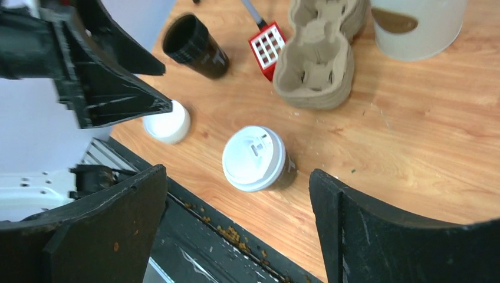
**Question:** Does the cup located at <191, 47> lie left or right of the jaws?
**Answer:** Left

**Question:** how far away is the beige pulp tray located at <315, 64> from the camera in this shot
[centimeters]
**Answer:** ~39.5 cm

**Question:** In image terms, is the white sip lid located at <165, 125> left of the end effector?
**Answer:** Yes

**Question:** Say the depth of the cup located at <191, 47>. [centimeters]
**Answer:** ~44.7 cm

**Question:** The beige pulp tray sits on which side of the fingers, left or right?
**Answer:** Right

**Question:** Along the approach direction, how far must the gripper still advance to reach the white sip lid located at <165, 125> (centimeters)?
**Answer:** ~28.6 cm

